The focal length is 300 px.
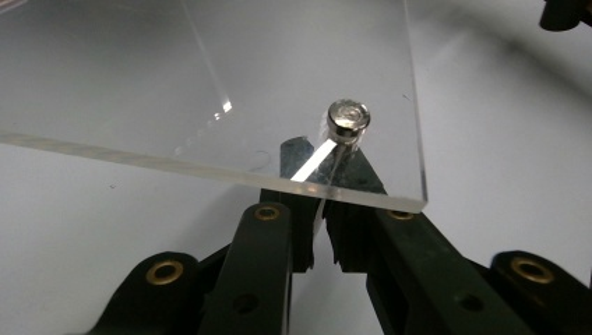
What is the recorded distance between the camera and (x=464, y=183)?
0.525 feet

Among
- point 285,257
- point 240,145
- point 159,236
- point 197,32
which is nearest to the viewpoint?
point 285,257

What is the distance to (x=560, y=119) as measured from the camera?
224 mm

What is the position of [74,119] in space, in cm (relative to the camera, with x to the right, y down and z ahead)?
(-8.7, -1.9, 11.8)

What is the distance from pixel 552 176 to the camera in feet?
0.607

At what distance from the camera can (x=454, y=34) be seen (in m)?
0.247

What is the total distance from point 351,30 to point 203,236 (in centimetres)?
17.0

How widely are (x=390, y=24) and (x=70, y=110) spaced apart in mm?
210

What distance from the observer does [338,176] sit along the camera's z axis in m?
0.083

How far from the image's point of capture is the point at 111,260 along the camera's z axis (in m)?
0.097

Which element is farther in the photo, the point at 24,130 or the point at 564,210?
the point at 564,210

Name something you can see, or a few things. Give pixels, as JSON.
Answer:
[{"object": "upright leg", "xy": [328, 158]}]

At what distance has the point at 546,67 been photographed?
26.5 cm

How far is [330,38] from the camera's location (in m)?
0.195

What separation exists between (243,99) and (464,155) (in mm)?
126

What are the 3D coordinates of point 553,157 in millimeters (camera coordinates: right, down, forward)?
(168, -7, 197)

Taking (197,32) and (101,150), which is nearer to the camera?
(101,150)

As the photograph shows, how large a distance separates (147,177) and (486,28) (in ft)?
1.002
